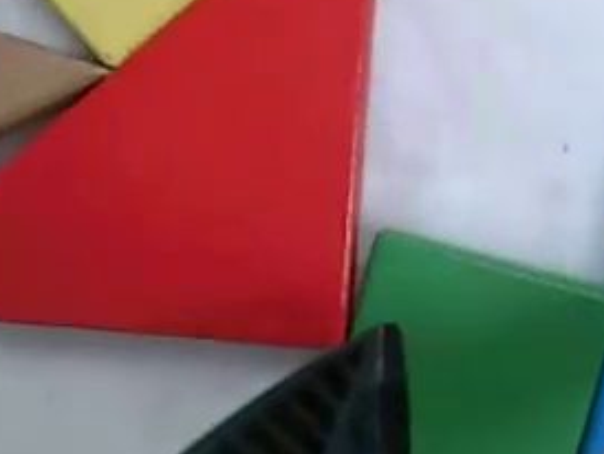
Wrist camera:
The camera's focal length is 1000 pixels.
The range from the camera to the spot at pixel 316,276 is 13.5 centimetres.
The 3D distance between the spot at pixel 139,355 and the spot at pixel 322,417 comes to 4.2 centimetres.
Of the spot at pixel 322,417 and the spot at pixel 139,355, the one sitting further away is the spot at pixel 139,355.
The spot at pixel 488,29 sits 13.8 centimetres from the camera.
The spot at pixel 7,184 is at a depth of 14.1 centimetres.
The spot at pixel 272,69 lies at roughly 13.5 centimetres from the camera.
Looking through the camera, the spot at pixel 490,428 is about 13.4 centimetres away.
